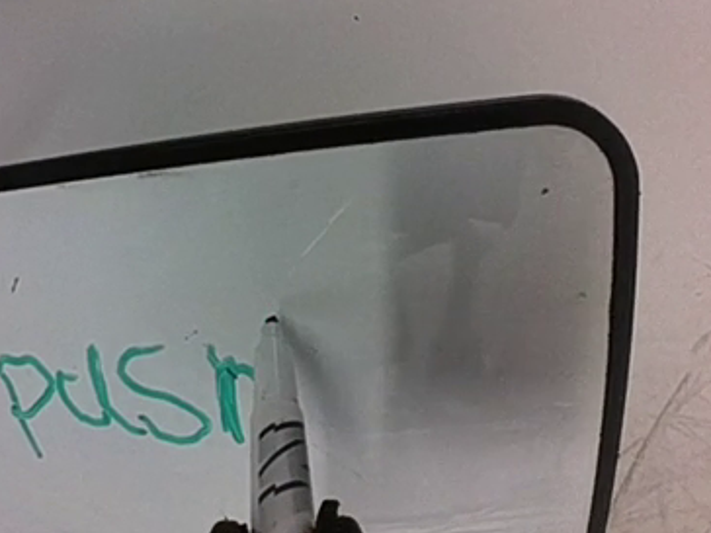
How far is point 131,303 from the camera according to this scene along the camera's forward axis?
0.532 feet

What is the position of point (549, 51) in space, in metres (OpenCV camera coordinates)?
(0.131, -0.139, 0.418)

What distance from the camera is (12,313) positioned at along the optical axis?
167mm

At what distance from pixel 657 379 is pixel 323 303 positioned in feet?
0.691

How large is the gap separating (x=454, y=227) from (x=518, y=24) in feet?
1.114

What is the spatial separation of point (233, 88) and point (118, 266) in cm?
30.7

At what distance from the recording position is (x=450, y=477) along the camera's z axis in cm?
18.1

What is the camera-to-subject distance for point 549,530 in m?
0.188

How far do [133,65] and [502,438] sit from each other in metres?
0.413

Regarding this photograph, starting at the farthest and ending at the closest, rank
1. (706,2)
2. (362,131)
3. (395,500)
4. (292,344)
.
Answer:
(706,2)
(395,500)
(292,344)
(362,131)

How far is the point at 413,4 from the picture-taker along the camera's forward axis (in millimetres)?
460

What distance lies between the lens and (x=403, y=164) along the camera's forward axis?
0.467 feet

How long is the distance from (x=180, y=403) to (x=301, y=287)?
5.0cm

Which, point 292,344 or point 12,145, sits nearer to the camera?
point 292,344

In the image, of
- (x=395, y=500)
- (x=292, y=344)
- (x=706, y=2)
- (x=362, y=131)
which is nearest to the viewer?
(x=362, y=131)

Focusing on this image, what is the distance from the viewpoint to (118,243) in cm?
15.5

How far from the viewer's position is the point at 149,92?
0.452 meters

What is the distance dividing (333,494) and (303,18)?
0.376 meters

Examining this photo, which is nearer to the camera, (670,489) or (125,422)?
(125,422)

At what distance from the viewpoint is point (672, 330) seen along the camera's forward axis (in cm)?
30.9

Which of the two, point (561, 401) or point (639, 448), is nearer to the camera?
point (561, 401)

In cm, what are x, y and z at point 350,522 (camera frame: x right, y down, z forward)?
(0.0, 3.5, 8.9)

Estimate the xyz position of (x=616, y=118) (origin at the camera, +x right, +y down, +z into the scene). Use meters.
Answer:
(0.160, -0.087, 0.382)
